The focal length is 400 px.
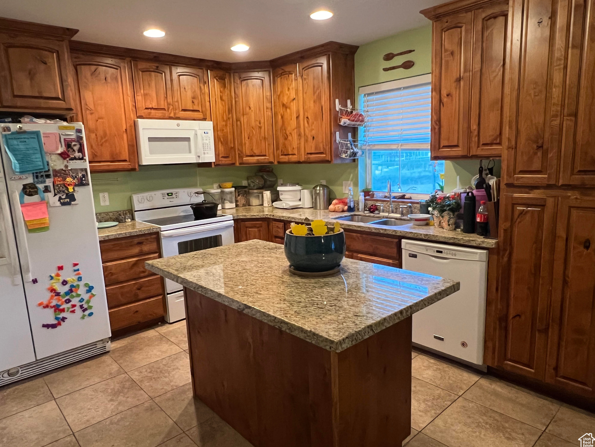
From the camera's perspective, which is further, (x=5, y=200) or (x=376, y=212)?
(x=376, y=212)

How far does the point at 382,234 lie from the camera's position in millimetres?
2940

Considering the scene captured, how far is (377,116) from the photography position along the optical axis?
3.69 m

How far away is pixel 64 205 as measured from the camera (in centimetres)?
274

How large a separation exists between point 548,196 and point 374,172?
1.84 meters

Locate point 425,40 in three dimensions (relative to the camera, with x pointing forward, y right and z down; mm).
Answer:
(3180, 1003, -1435)

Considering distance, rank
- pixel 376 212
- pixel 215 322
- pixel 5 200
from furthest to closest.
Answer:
pixel 376 212 → pixel 5 200 → pixel 215 322

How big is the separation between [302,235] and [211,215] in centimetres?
229

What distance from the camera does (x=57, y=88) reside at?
2870 mm

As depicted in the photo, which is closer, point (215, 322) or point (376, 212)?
point (215, 322)

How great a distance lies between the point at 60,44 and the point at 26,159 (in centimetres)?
93

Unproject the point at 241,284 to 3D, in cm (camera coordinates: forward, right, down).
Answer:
(165, -23, 25)

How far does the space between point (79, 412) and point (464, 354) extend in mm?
2381

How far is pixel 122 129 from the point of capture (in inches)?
136

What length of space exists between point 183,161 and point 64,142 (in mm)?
1200

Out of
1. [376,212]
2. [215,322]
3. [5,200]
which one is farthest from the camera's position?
[376,212]

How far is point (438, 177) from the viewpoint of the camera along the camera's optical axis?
3334mm

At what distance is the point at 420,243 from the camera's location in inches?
107

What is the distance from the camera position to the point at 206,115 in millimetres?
3952

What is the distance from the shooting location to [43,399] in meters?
2.51

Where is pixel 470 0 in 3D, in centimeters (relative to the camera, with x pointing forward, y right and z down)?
(251, 107, -138)

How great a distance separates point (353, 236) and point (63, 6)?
96.4 inches

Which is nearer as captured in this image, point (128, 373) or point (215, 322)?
point (215, 322)
